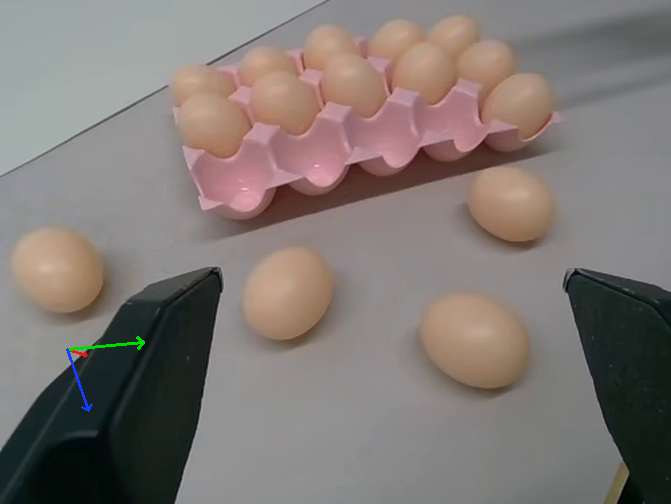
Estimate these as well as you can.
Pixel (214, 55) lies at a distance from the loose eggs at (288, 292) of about 29.2 centimetres.
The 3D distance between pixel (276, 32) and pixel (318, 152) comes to 21.2 centimetres.
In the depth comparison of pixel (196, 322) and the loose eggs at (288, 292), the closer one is pixel (196, 322).
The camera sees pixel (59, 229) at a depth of 25.6 centimetres.
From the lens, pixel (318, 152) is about 31.3 centimetres away.
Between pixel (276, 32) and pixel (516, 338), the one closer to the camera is pixel (516, 338).
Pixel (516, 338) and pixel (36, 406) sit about 18.8 centimetres from each other.
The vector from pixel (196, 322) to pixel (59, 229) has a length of 20.3 centimetres.
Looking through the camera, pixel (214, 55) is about 44.4 centimetres away.
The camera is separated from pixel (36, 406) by 6.3 centimetres.
